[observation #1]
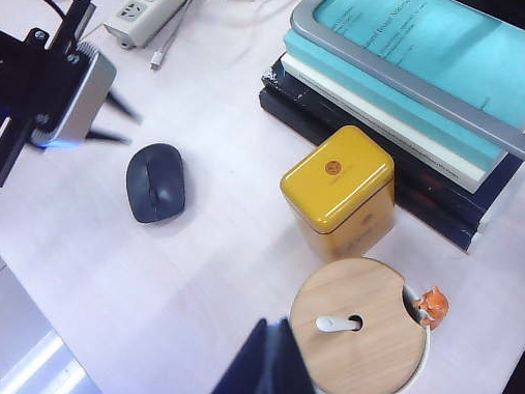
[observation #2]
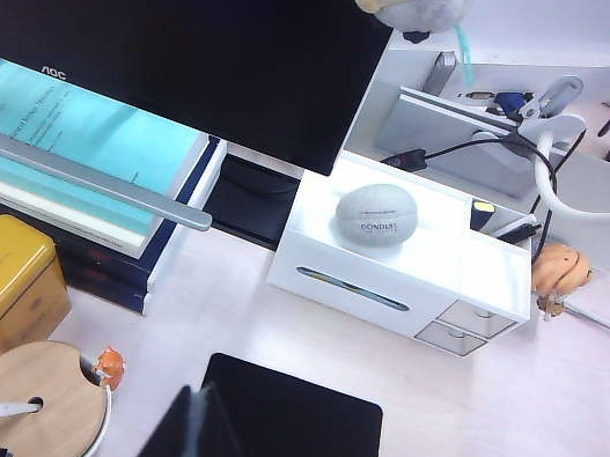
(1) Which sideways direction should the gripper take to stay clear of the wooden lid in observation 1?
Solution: left
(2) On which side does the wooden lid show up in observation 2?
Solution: left
